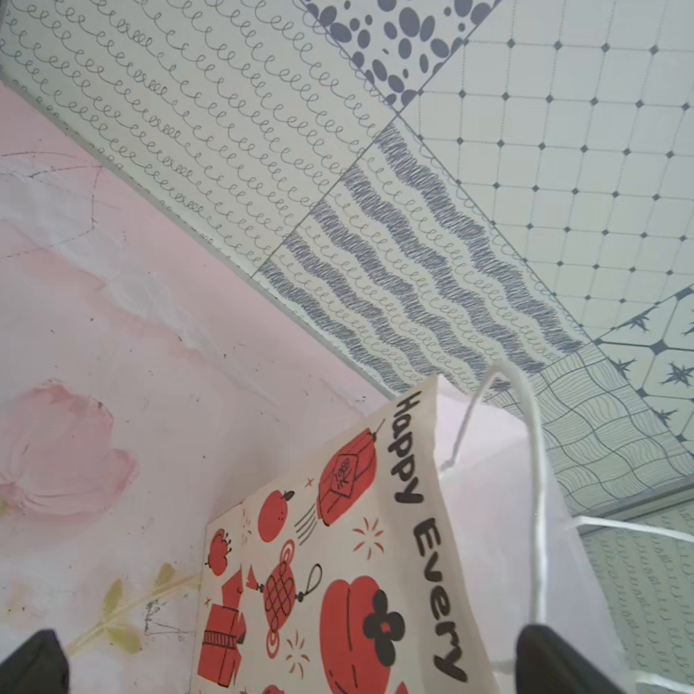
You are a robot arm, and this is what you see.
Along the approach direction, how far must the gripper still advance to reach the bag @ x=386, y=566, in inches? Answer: Around 4.4 in forward.
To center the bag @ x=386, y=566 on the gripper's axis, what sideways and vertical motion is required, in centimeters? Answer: Move the gripper 4.8 cm to the right and 9.4 cm down.
